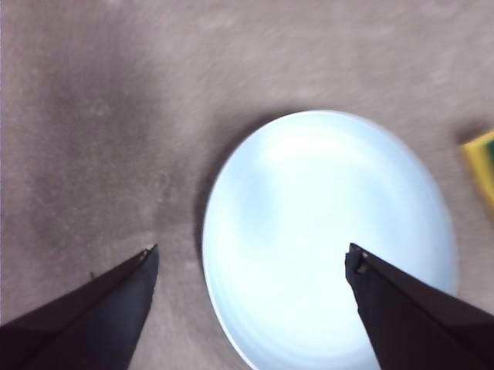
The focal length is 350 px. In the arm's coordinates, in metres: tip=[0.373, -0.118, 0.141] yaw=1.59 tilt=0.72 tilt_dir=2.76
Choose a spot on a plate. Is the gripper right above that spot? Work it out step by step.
Plate: at (328, 240)
Where the gripper would land: (194, 280)
Offset right in the picture ≈ 0.103 m
Offset up in the picture ≈ 0.031 m
Picture right, in the arm's axes = (cos(yaw), sin(yaw)) = (cos(1.59), sin(1.59)) = (-0.019, 1.000)
Picture up, in the arm's axes = (-sin(yaw), cos(yaw)) = (-1.000, -0.019)
Move = offset right × picture right + offset up × picture up = 0.103 × (-0.019, 1.000) + 0.031 × (-1.000, -0.019) = (-0.033, 0.102) m
New position = tip + move = (0.373, -0.118) + (-0.033, 0.102) = (0.340, -0.016) m
Distance to move = √((-0.033)² + 0.102²) = 0.107 m
Lined up (within 0.02 m)? 0.107 ≥ 0.02, so no
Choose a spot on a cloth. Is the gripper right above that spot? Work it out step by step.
Cloth: at (482, 165)
Where the gripper would land: (194, 280)
Offset right in the picture ≈ 0.262 m
Offset up in the picture ≈ 0.104 m
Picture right, in the arm's axes = (cos(yaw), sin(yaw)) = (cos(1.59), sin(1.59)) = (-0.019, 1.000)
Picture up, in the arm's axes = (-sin(yaw), cos(yaw)) = (-1.000, -0.019)
Move = offset right × picture right + offset up × picture up = 0.262 × (-0.019, 1.000) + 0.104 × (-1.000, -0.019) = (-0.109, 0.260) m
New position = tip + move = (0.373, -0.118) + (-0.109, 0.260) = (0.264, 0.142) m
Distance to move = √((-0.109)² + 0.260²) = 0.282 m
Lined up (within 0.02 m)? 0.282 ≥ 0.02, so no
